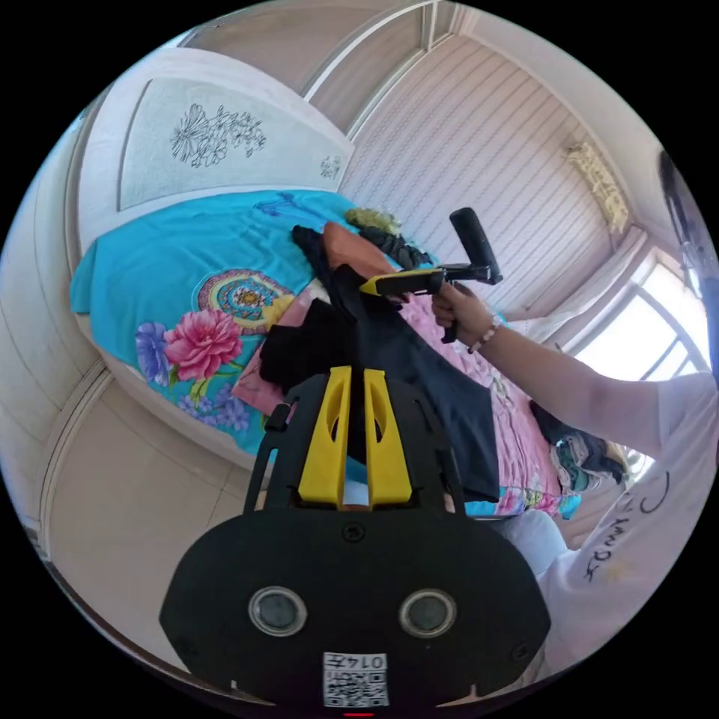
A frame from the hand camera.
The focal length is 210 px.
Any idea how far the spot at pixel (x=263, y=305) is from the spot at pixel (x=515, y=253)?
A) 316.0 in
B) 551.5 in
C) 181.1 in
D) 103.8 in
D) 103.8 in
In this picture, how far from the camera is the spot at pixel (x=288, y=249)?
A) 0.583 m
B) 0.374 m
A) 0.583 m
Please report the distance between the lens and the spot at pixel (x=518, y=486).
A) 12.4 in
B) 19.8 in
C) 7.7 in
B) 19.8 in
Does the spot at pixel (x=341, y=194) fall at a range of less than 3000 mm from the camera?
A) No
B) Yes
B) Yes
